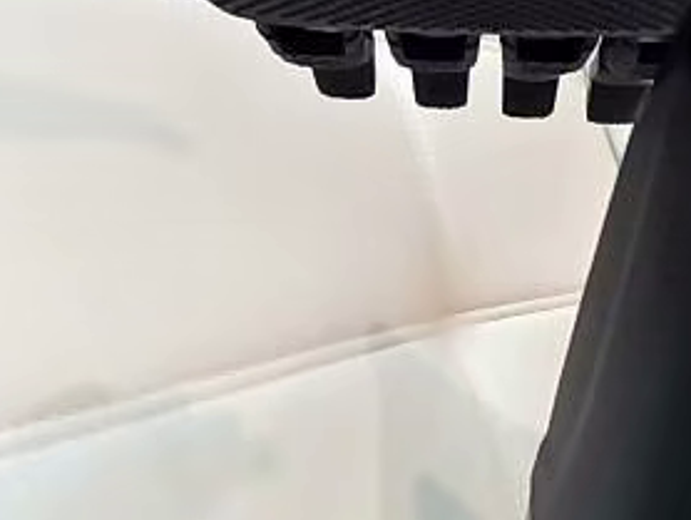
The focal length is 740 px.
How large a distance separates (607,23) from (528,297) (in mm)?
383

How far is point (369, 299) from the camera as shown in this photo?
369mm

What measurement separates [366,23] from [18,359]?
240 mm

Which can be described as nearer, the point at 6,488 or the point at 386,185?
the point at 6,488

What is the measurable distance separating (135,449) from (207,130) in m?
0.132

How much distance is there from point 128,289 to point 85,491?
0.071 metres

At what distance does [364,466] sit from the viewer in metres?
0.344

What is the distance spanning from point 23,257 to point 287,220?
0.346ft

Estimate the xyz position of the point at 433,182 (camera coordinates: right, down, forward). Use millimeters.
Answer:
(49, -43, 416)

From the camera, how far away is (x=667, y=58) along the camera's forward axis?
57 millimetres

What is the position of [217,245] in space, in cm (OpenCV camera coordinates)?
(-5.2, -0.7, 33.0)

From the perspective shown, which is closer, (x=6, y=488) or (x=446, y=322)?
(x=6, y=488)

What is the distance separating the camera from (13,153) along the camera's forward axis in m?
0.297

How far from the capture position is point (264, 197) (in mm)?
348

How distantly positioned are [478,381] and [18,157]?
9.30 inches

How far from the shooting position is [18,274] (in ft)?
0.949

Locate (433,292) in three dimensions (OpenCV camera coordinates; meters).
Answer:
(0.047, 0.018, 0.397)

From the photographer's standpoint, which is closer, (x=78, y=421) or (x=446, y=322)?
(x=78, y=421)

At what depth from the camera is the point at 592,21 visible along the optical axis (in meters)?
0.067

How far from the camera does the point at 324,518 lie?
327 millimetres

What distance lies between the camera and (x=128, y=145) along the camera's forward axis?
1.046 feet
